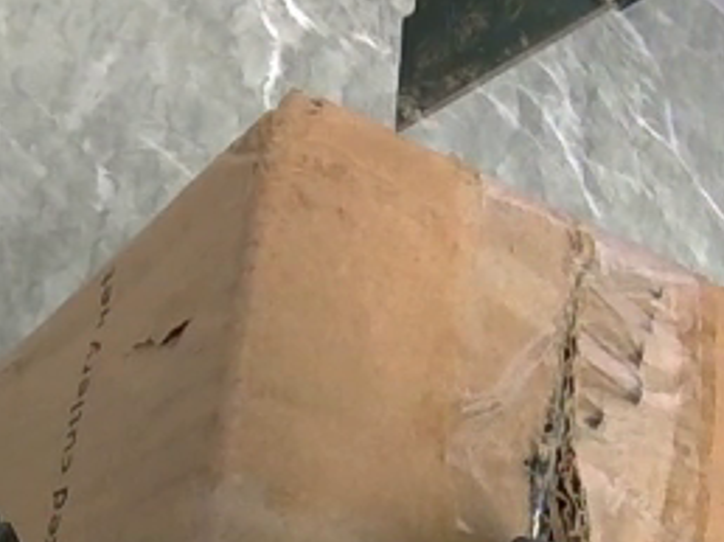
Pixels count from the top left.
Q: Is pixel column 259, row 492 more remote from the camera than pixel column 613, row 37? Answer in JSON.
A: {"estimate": false}
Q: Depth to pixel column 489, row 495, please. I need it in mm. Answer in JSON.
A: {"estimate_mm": 143}
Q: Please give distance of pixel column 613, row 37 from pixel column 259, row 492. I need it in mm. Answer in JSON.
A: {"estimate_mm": 472}
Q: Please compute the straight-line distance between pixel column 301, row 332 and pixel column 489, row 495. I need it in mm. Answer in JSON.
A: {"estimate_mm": 33}
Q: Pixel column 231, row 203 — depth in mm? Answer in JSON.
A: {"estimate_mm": 145}
